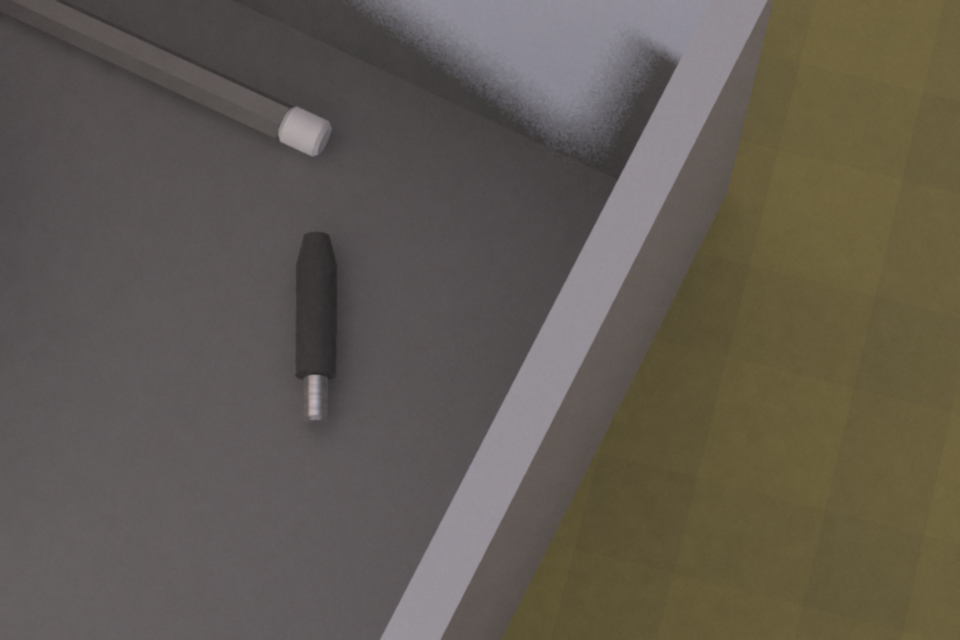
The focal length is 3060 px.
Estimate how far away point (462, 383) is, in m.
0.693
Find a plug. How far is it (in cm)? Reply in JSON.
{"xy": [316, 323], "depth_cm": 68.8}
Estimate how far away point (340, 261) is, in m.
0.702
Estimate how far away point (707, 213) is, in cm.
68.5
